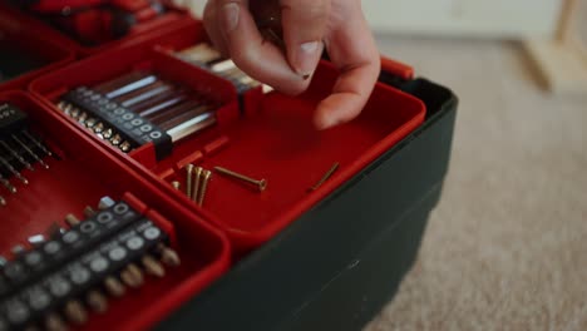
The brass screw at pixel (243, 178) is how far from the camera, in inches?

I'd estimate 13.7 in.

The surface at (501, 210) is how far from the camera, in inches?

I'd estimate 19.3 in.

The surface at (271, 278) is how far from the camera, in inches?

I'd estimate 11.5 in.

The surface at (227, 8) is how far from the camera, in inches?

I'd estimate 12.9 in.

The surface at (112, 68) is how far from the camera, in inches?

I'd estimate 16.1 in.

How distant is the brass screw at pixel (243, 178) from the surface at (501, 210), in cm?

About 20.8 cm.

